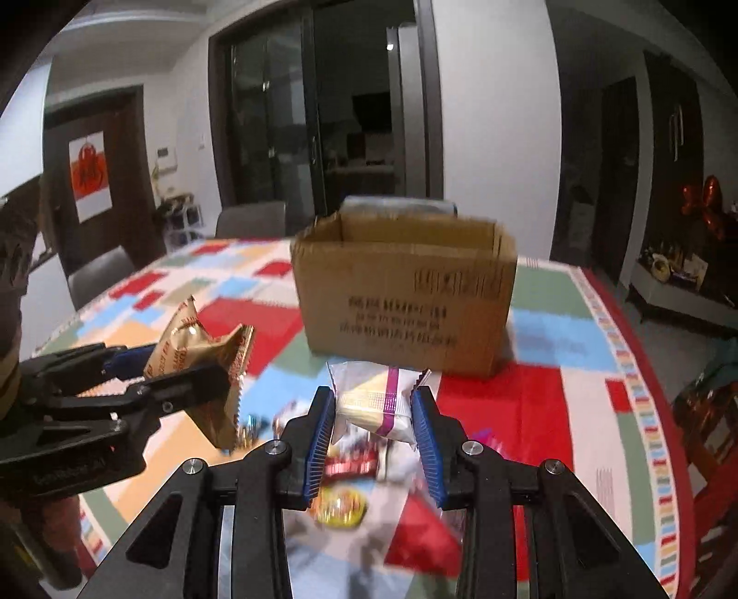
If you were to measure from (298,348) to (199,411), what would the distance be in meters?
0.264

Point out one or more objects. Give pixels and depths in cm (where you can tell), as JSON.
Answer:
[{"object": "purple band", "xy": [391, 399]}, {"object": "red packet", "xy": [348, 466], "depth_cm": 21.6}, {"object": "open cardboard box", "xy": [406, 295], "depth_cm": 27.7}, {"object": "yellow packet", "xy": [340, 507], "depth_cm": 18.5}]

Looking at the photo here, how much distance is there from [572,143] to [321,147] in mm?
3071

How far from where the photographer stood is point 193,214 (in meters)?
1.828

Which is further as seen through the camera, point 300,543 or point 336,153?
point 336,153

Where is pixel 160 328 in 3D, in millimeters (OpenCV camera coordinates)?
(-423, 22, 451)

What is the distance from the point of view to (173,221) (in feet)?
5.690

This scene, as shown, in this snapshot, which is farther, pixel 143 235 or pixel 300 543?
pixel 143 235

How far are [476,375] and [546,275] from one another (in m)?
0.392

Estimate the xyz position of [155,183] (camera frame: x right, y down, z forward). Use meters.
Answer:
(-1.765, -1.089, 1.602)

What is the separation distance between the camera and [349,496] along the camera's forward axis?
0.642 feet

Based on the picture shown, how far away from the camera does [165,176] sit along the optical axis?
5.444ft

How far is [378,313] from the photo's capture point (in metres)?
0.300

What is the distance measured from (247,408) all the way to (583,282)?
2.244ft

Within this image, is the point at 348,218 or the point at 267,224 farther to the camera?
the point at 267,224

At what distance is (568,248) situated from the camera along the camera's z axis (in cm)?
278.8

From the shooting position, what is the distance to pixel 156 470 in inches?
8.22

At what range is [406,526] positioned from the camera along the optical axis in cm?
18.2
